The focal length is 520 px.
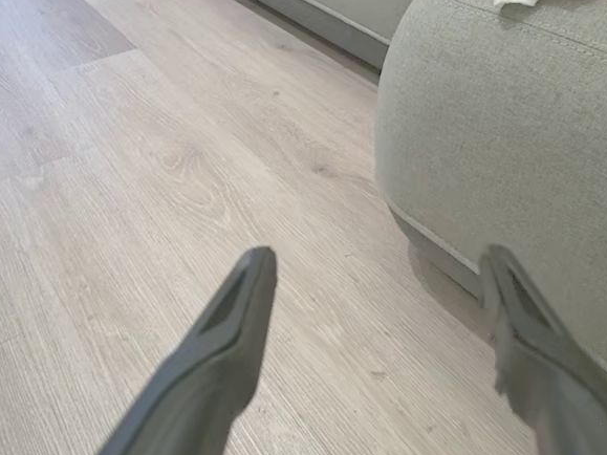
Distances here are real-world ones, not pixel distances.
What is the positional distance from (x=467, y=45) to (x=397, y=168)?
0.478 feet

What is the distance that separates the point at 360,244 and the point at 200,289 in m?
0.198

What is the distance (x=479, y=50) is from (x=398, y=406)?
1.114 ft

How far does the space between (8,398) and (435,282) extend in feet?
1.496

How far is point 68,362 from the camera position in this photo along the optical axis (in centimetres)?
57.9

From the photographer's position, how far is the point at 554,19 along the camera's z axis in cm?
32.9

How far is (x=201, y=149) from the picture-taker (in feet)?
2.729

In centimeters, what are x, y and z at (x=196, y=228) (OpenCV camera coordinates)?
(-13.9, -0.1, 70.6)

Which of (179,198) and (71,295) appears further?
(179,198)

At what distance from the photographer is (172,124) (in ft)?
2.926

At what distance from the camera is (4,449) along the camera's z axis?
1.703 feet

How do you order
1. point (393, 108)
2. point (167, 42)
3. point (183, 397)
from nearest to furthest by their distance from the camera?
1. point (183, 397)
2. point (393, 108)
3. point (167, 42)

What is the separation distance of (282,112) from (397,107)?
45.6 cm

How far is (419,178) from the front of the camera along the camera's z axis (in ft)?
1.524

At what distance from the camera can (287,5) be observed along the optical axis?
1.039 metres

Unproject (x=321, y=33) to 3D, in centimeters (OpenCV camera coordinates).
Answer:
(3.2, -37.8, 98.1)

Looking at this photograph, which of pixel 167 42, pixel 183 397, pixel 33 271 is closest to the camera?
pixel 183 397

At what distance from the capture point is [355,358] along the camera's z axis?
0.542 meters

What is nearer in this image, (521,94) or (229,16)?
(521,94)

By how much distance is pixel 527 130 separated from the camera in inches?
13.47

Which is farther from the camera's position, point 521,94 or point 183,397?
point 521,94

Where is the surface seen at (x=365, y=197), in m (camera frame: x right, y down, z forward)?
(0.086, -0.043, 0.715)

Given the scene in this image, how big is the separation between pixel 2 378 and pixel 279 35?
825 millimetres
